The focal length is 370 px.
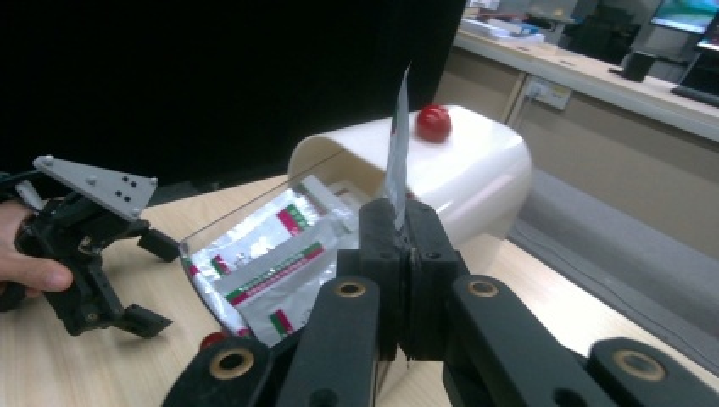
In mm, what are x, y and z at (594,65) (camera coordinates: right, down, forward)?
(972, -570, 1510)

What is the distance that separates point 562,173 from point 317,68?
105.7 centimetres

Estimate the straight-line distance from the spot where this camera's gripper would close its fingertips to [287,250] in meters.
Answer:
0.102

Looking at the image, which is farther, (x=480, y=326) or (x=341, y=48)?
(x=341, y=48)

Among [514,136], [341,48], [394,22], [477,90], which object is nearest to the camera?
[514,136]

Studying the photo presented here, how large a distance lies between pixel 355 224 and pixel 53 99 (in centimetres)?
74.9

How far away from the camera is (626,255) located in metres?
1.735

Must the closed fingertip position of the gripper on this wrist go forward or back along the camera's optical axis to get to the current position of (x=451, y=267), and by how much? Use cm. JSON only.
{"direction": "back", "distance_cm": 3.4}

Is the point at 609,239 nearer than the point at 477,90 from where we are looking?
No

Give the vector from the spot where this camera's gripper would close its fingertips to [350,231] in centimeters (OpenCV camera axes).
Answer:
(-1.4, 1.0, 10.5)

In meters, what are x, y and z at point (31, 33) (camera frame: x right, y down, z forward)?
(-0.544, -0.283, 0.610)

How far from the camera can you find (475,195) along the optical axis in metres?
0.233

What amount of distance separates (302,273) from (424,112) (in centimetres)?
13.3

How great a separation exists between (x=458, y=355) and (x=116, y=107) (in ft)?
2.905

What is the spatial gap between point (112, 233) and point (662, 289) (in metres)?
2.008

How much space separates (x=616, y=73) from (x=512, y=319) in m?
1.811

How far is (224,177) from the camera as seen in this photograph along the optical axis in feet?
3.344

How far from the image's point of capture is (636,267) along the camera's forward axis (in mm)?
1679

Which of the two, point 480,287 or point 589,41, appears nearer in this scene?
point 480,287

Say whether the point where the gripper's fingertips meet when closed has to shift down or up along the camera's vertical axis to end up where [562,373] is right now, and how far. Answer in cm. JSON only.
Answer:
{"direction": "down", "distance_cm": 1.7}

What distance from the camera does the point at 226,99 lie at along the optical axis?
0.920 meters

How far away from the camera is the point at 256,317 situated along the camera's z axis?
0.571ft

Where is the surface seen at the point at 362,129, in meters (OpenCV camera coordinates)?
(0.002, -0.049, 0.247)

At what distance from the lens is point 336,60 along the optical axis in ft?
3.590

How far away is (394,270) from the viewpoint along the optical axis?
0.262ft

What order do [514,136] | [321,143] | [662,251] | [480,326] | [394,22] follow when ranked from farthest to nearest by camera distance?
[662,251] → [394,22] → [514,136] → [321,143] → [480,326]

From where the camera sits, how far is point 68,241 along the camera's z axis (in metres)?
0.280
